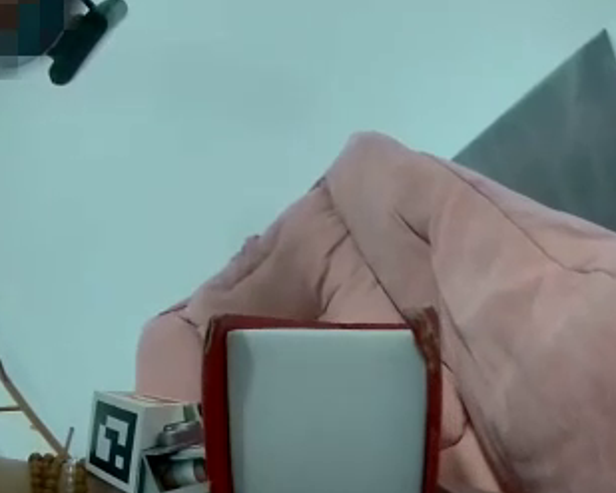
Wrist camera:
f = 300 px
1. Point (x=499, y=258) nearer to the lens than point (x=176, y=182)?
yep
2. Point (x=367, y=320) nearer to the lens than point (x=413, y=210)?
nope
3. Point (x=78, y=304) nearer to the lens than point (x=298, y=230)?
nope
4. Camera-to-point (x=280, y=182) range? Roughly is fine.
about 82 cm
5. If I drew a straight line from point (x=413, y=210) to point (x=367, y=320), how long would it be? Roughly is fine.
about 18 cm
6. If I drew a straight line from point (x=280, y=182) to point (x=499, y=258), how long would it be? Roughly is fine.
about 67 cm
